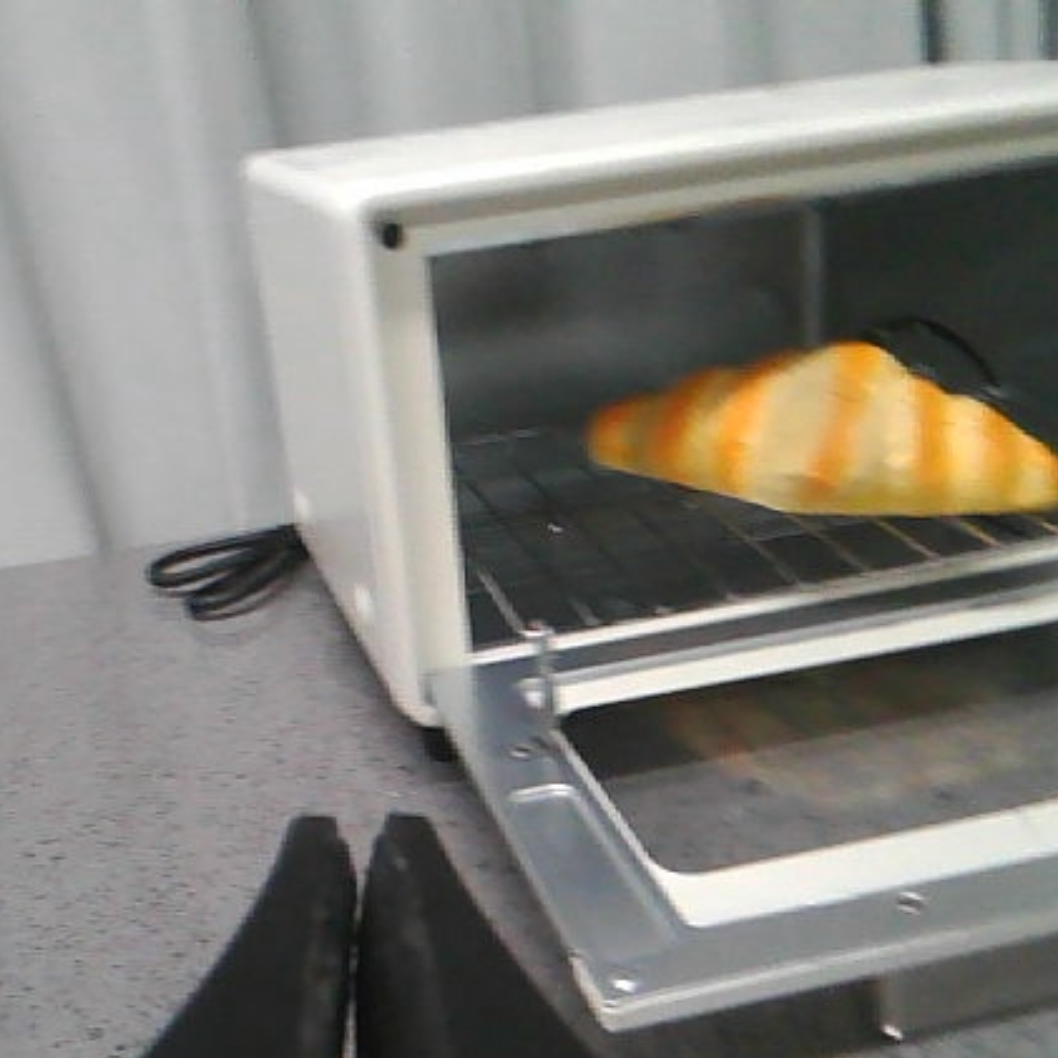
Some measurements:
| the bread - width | 5.8 centimetres. |
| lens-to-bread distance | 41.5 centimetres. |
